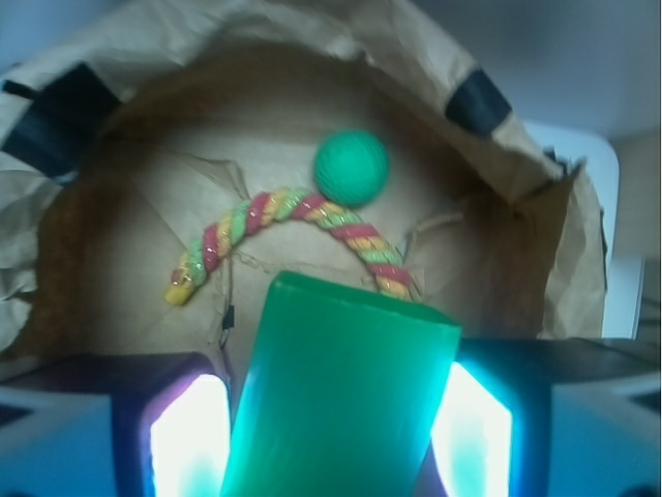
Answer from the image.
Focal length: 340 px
Point to the brown paper bag. (Use "n/a" if it's out of view.) column 311, row 41
Locate the round green ball and estimate the distance from the camera (millimetres). (Use "n/a" if it's out of view.) column 352, row 167, 176 mm
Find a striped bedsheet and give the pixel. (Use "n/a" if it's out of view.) n/a
